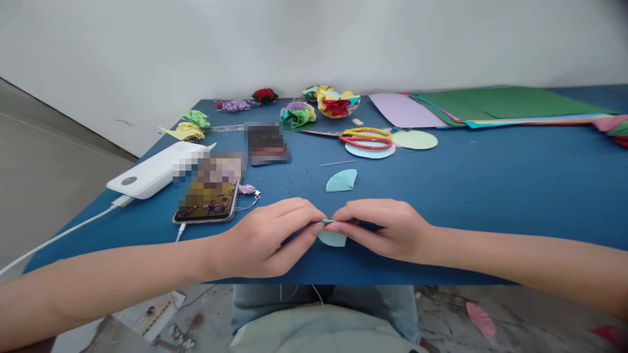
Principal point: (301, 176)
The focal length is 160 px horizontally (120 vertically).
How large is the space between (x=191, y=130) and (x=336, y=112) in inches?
12.56

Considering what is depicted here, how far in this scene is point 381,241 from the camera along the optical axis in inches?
5.59

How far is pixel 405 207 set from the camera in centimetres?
14.0

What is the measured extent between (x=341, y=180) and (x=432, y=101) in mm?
442

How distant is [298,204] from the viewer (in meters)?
0.15

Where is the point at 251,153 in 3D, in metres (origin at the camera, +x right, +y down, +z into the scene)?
(-0.100, -0.060, 0.308)

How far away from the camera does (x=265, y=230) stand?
12.4 cm

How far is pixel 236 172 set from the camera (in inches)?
10.58

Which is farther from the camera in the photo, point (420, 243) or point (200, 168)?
point (200, 168)

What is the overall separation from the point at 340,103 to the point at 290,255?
1.231 feet

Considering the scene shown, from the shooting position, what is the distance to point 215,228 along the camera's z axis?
0.673 ft

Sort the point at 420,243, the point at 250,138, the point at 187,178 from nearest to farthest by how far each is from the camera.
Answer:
the point at 420,243, the point at 187,178, the point at 250,138

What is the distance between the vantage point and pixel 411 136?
0.33 metres

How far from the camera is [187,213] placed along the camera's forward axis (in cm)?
21.2

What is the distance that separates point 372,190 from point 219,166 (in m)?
0.27

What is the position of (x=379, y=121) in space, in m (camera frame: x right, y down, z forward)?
(0.188, -0.175, 0.374)

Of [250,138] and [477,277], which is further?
[250,138]

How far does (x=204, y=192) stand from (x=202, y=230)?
7.1 centimetres

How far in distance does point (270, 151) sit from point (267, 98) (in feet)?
0.93

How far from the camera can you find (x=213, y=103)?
50.4 centimetres

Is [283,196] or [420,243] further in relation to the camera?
[283,196]

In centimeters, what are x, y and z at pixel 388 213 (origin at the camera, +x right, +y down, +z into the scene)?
(7.6, 4.3, 13.4)

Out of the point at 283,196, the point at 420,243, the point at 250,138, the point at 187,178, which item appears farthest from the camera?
the point at 250,138
